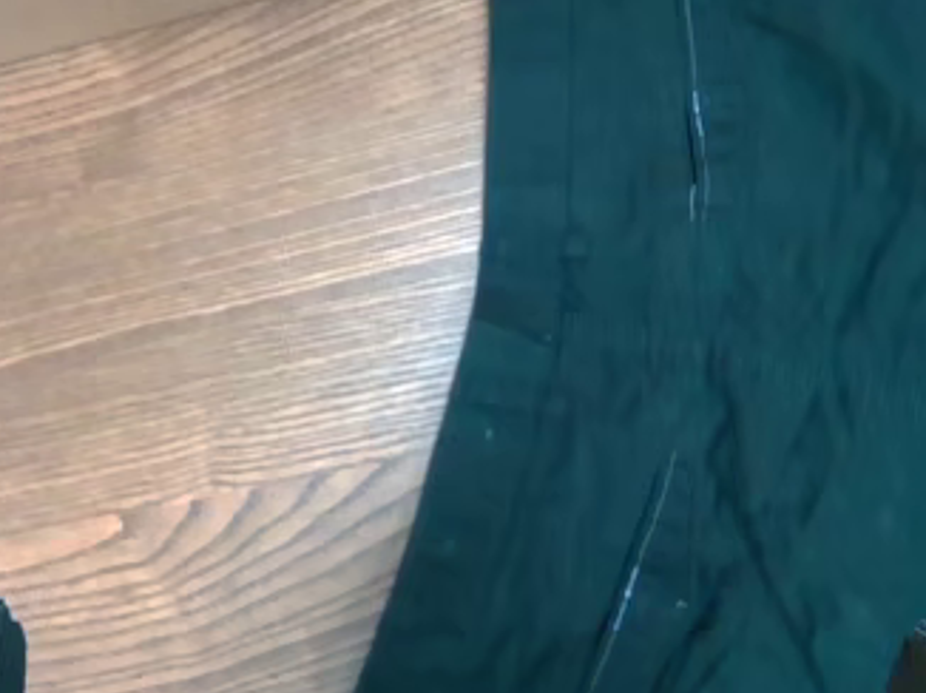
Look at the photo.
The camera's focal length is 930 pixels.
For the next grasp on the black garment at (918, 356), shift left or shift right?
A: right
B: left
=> A
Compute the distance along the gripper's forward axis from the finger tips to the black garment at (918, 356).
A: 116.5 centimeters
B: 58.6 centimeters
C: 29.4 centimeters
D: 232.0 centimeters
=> C
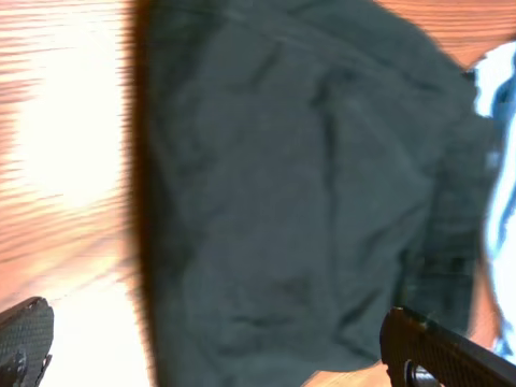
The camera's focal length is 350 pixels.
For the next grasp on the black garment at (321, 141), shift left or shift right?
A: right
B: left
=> A
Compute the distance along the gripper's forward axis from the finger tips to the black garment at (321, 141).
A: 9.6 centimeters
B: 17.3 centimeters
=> B
